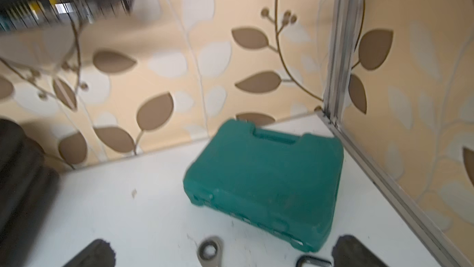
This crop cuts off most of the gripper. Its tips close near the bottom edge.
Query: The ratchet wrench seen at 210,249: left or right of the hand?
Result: left
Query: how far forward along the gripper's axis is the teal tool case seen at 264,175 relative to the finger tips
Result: around 23.8 centimetres
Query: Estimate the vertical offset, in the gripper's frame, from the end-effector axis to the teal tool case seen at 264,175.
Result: 15.1 centimetres down
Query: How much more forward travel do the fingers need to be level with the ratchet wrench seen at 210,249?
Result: around 17.4 centimetres
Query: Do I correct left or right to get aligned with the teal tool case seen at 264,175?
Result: right
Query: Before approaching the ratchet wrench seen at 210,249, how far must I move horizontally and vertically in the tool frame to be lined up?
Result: 1.3 centimetres left and 23.4 centimetres down
